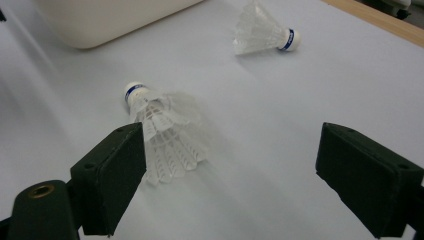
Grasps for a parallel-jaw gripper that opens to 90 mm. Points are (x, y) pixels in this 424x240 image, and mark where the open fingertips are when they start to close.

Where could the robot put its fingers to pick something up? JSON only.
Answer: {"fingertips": [[130, 134], [193, 94]]}

